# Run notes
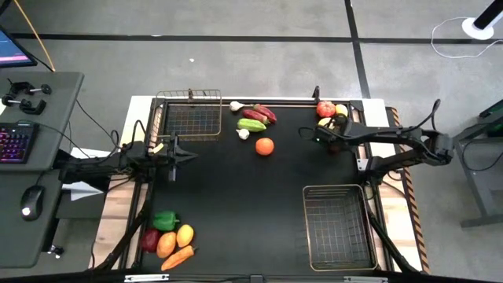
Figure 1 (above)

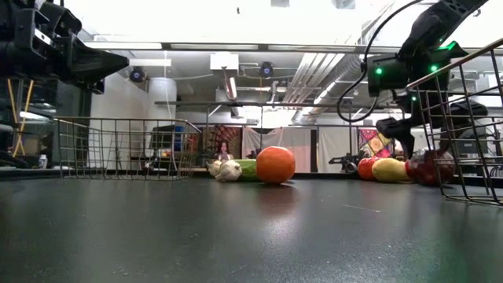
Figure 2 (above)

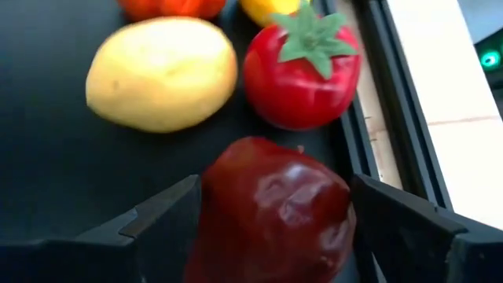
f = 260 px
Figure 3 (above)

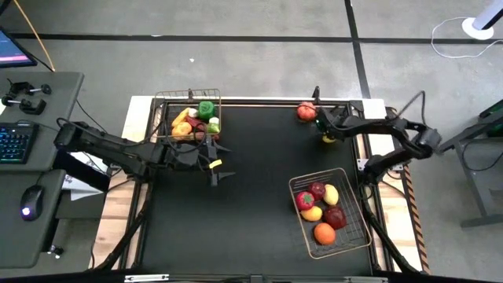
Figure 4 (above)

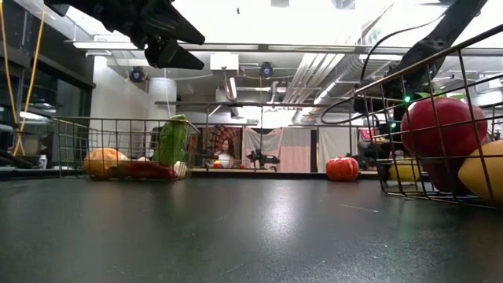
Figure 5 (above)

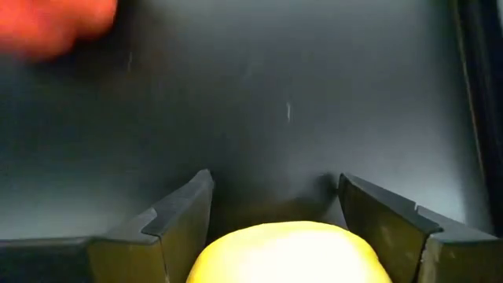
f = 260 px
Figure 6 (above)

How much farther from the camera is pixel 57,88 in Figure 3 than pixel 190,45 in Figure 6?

1.8 in.

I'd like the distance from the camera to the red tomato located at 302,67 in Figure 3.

5.3 in.

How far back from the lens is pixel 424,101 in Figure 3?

8.4 in.

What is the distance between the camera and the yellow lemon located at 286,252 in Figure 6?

2.7 in.

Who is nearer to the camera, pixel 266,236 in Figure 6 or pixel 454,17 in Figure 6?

Pixel 266,236 in Figure 6.

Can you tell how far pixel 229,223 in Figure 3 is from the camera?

3.9 in.

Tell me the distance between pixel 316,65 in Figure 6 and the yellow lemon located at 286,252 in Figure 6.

3.4 in.

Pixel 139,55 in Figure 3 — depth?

5.0 in.

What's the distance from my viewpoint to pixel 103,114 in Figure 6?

4.4 in.

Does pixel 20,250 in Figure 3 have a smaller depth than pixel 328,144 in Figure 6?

Yes.

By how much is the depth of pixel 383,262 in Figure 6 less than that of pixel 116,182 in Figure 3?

3.1 in.

